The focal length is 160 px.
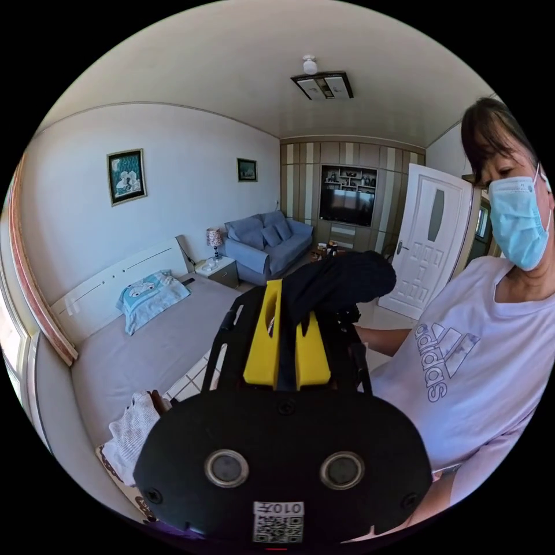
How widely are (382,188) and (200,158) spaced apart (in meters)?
3.242

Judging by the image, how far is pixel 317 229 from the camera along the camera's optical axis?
3.643 metres

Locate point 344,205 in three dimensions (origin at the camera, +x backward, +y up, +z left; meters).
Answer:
(-3.116, 1.676, -1.395)

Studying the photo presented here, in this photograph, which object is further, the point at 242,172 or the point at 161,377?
the point at 242,172

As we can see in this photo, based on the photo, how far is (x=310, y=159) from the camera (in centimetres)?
290.0

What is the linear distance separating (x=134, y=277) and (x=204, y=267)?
0.963 meters

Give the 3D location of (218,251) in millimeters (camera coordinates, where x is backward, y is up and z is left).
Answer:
(-2401, 499, 960)

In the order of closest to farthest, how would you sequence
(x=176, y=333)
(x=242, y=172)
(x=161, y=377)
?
(x=161, y=377) < (x=176, y=333) < (x=242, y=172)

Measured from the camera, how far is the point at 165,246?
1673mm

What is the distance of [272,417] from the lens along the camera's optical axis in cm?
4.3

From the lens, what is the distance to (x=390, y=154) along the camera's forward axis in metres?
2.047

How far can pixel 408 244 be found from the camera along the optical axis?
5.279ft

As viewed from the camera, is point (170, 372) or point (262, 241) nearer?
point (170, 372)

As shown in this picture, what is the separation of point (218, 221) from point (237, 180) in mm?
837

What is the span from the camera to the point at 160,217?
1.543 m

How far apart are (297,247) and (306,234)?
2.370 feet

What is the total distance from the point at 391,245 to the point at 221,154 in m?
3.598

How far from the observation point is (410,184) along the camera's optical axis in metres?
1.304

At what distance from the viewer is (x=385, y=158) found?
2.144 m

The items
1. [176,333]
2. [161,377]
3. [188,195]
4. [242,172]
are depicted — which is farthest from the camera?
[242,172]

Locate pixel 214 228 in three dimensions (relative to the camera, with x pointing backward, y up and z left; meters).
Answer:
(-2.225, 0.811, 0.986)

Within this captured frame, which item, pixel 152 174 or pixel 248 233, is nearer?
pixel 152 174

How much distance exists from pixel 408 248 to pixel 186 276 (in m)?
2.862
